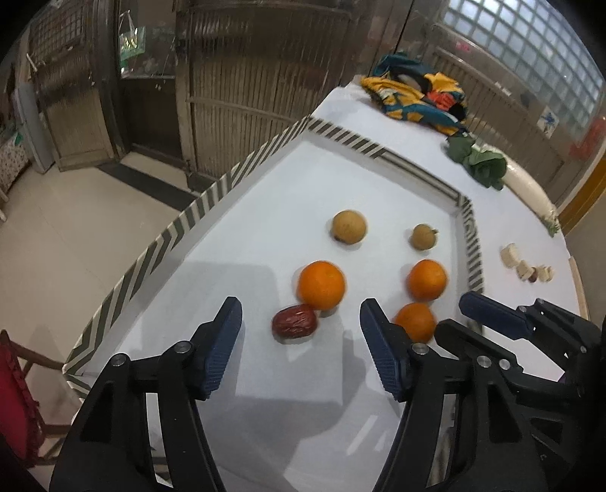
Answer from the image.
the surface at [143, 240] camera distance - 1.008 metres
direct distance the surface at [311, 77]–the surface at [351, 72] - 0.134 metres
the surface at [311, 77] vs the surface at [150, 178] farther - the surface at [150, 178]
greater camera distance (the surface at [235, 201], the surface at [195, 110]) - the surface at [195, 110]
